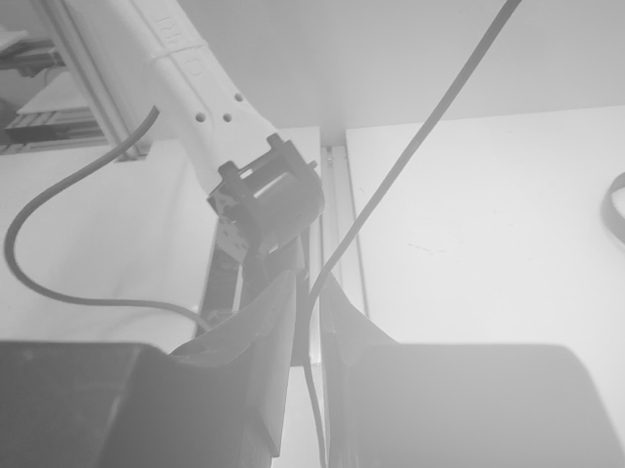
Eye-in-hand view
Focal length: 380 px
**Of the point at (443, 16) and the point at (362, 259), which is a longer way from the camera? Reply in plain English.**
It would be the point at (443, 16).

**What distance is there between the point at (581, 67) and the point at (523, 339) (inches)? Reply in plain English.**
It's about 17.2 inches.

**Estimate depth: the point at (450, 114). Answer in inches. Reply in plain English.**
Roughly 23.3 inches.

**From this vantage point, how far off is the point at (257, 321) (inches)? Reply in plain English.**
Its depth is about 3.7 inches.

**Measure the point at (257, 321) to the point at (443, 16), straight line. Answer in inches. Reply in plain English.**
About 20.7 inches apart.

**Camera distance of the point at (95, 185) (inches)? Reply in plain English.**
That's 21.8 inches.

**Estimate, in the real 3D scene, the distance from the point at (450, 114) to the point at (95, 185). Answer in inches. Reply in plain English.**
roughly 21.4 inches

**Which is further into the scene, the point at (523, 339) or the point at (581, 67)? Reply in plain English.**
Looks like the point at (581, 67).

